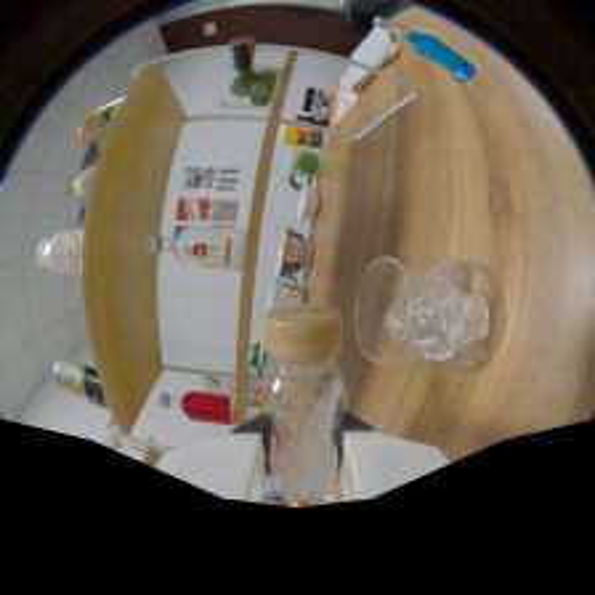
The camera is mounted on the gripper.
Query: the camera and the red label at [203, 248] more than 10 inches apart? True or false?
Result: False
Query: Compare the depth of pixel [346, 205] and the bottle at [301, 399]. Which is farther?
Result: pixel [346, 205]
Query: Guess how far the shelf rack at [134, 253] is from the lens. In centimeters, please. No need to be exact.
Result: 25
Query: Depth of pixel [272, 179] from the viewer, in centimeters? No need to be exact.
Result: 182
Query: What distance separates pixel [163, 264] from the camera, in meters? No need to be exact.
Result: 1.85
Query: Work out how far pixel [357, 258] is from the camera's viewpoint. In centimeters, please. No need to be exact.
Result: 34
